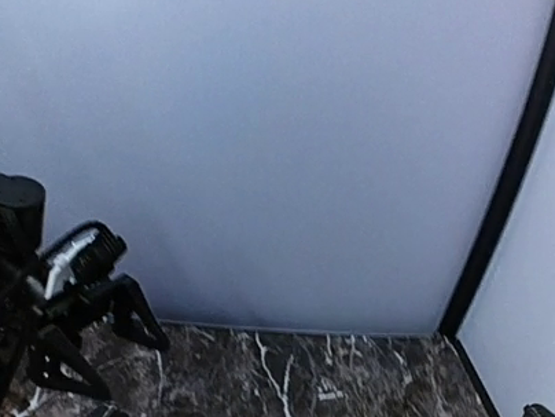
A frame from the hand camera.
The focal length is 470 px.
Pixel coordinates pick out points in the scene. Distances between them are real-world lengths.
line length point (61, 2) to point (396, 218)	23.1 inches.
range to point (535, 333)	24.1 inches.
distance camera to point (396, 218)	28.7 inches.
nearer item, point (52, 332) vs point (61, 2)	Point (52, 332).
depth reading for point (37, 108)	23.4 inches.
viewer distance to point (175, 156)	25.5 inches.
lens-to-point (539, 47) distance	24.1 inches.
